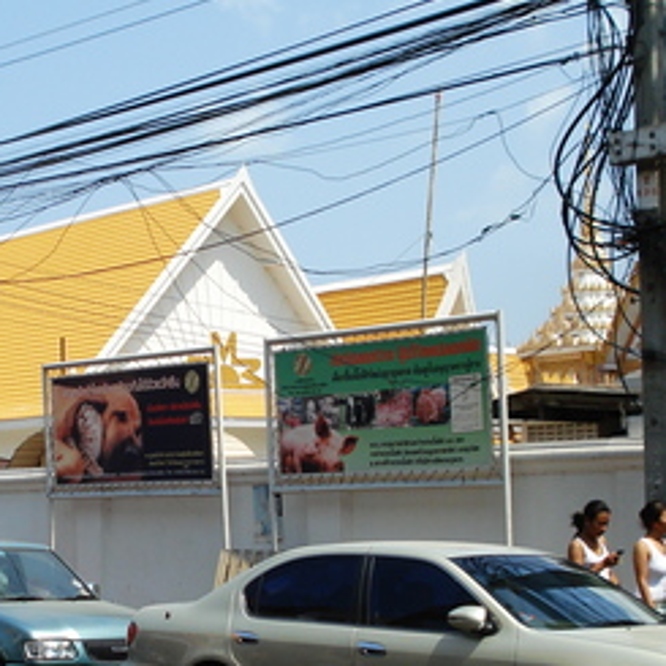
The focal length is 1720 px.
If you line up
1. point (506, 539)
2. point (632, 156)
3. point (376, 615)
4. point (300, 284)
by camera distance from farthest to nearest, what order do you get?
1. point (300, 284)
2. point (506, 539)
3. point (632, 156)
4. point (376, 615)

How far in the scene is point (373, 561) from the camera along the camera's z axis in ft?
36.3

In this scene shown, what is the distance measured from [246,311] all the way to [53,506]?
12521mm

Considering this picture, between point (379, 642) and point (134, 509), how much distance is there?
10.1m

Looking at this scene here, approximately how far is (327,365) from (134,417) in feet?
10.7

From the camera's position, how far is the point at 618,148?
13535 millimetres

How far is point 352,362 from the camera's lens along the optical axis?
57.4ft

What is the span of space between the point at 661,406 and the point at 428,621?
3665mm

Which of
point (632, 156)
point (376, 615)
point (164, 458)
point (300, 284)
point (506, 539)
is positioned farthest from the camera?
point (300, 284)

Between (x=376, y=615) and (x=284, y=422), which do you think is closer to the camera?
(x=376, y=615)

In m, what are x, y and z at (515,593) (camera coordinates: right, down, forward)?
(1.10, 1.59, 10.58)

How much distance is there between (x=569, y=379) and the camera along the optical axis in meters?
31.1

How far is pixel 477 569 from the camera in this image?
35.3 ft

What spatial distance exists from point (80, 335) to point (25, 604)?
16297 millimetres

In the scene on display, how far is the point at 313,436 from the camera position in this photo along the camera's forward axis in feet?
58.9

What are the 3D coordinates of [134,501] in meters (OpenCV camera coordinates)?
(-2.36, 2.01, 20.38)

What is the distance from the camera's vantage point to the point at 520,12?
14373mm

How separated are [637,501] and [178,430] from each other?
19.4 feet

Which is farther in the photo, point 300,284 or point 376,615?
point 300,284

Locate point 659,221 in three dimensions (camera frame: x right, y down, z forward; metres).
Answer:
(2.45, -0.83, 13.44)

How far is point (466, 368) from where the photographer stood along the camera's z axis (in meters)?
16.5

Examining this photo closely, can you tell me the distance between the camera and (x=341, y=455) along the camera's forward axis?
17668 millimetres

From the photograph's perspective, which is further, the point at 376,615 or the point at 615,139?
the point at 615,139
